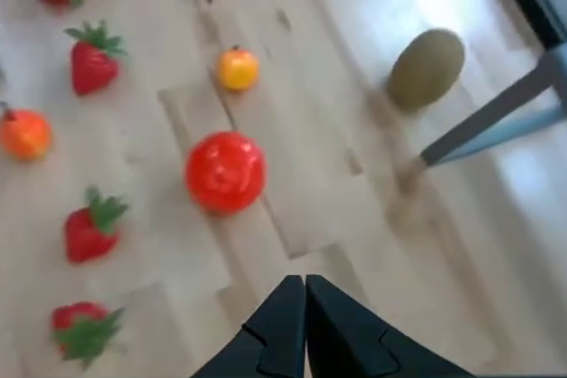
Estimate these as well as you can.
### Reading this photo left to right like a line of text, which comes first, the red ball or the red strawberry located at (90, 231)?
The red strawberry.

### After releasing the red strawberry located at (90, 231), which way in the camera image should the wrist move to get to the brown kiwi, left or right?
Right.

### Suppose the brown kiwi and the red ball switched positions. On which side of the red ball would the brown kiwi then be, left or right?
Left.

